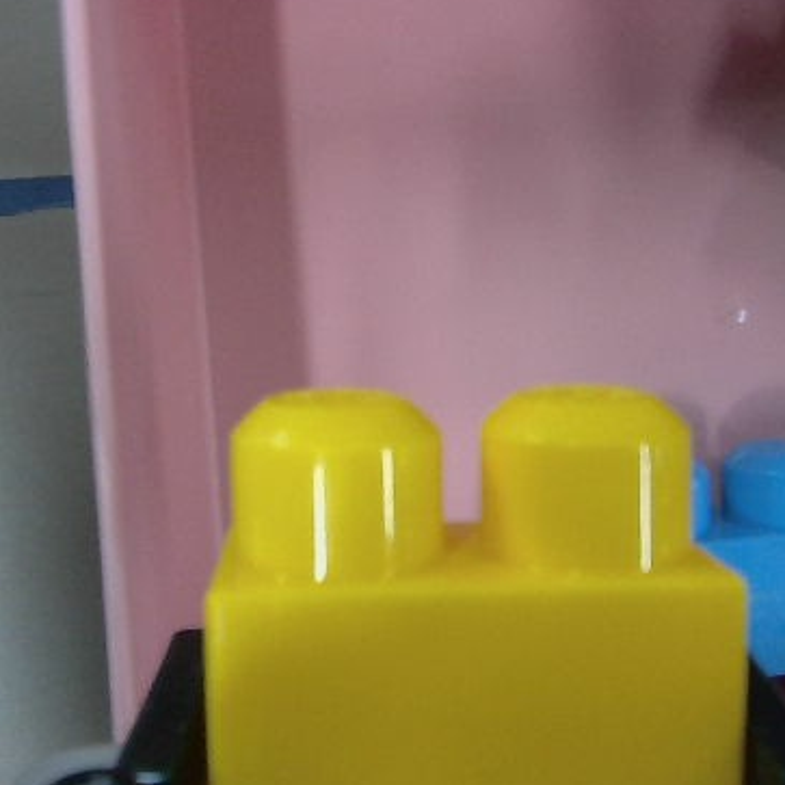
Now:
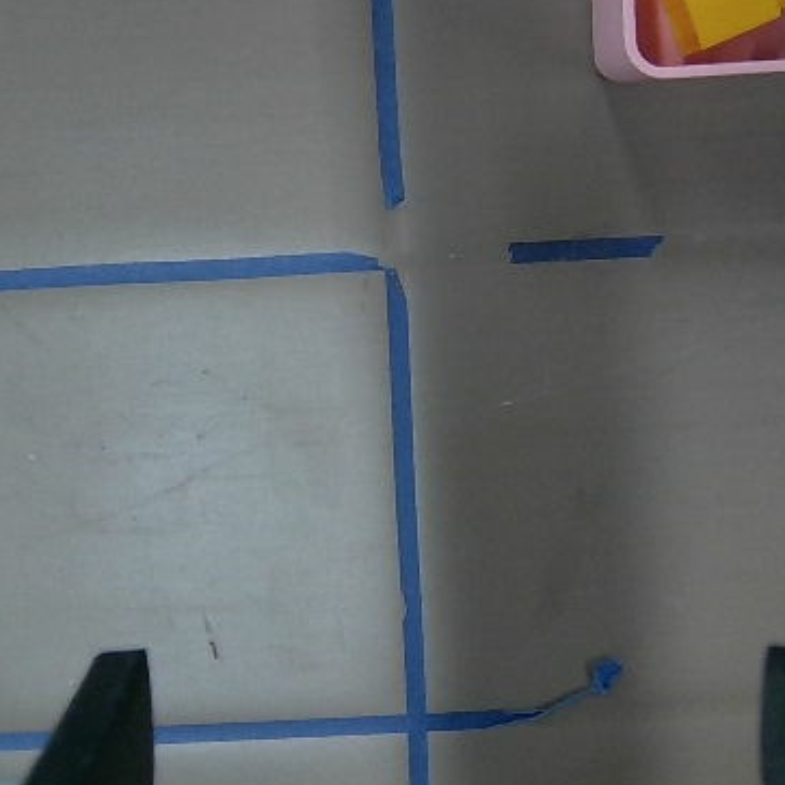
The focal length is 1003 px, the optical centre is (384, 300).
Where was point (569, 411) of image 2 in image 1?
out of view
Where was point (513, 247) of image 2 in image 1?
out of view
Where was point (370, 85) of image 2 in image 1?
out of view
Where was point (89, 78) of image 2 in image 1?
out of view
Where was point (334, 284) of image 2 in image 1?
out of view
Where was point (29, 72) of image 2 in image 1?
out of view
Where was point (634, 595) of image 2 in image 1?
out of view
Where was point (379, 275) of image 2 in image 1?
out of view
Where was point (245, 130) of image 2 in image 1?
out of view
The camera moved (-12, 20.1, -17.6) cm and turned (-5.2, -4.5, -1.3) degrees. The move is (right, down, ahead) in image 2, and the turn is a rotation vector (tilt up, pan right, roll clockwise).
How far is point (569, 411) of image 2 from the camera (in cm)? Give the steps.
In image 1: out of view, so can't triangulate
Depth by eye ~ 49.6 cm
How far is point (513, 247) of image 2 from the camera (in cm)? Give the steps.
In image 1: out of view, so can't triangulate
Depth by eye ~ 48.6 cm
